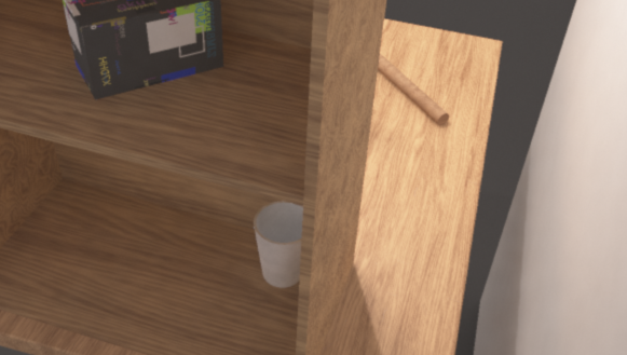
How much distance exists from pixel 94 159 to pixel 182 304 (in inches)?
9.94

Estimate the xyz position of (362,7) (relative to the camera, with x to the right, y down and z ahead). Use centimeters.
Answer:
(4.0, -14.0, 57.4)

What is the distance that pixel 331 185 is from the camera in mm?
641

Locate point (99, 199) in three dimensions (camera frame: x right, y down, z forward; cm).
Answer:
(-30.0, 3.0, 100.5)

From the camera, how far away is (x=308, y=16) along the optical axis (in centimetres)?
72.9

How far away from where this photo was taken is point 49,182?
1.002 metres

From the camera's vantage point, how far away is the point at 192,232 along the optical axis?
0.967 meters

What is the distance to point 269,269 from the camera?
881mm

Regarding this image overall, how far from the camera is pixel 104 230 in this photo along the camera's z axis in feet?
3.159

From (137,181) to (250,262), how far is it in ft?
0.656

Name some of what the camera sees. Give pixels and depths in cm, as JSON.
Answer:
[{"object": "cup", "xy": [280, 229], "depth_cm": 90.9}, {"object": "box", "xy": [145, 32], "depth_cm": 65.0}]

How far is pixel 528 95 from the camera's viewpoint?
8.703 feet

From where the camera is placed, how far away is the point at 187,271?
91.7cm
